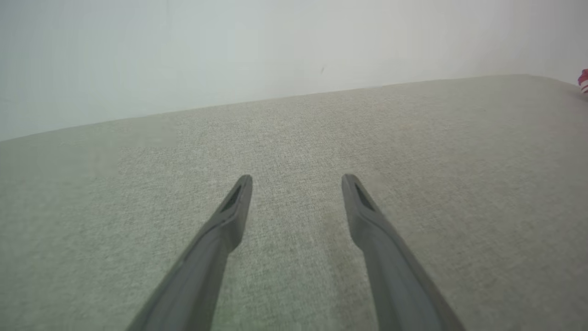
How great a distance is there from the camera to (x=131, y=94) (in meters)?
0.409

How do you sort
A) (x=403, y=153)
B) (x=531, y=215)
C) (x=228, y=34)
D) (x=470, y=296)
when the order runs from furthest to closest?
1. (x=228, y=34)
2. (x=403, y=153)
3. (x=531, y=215)
4. (x=470, y=296)

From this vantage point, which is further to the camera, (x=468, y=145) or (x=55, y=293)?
(x=468, y=145)

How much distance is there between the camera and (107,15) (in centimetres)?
33.7

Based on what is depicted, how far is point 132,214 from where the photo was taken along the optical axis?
0.136 metres

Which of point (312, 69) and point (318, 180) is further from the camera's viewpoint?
point (312, 69)

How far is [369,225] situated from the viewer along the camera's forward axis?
0.080m

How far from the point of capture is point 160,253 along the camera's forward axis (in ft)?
0.380

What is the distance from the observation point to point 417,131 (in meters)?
0.209

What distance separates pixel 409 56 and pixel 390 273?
0.601m

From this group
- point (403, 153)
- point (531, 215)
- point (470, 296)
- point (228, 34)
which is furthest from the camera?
point (228, 34)

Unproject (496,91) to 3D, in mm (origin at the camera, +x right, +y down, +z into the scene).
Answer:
(290, -119, 306)

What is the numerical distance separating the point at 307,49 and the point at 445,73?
0.390m

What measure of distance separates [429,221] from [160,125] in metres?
0.266

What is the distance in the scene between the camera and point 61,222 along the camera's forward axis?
13.3cm

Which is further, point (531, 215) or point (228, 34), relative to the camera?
point (228, 34)

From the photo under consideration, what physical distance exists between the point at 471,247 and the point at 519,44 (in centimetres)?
81.7

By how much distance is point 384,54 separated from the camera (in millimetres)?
502

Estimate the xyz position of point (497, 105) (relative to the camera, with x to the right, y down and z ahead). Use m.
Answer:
(0.247, -0.083, 0.260)

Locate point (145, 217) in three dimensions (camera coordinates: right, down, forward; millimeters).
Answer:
(-91, 26, 134)

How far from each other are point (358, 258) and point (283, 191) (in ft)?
0.202

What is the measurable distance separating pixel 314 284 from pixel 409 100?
265 millimetres

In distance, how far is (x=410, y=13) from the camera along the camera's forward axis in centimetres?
46.5
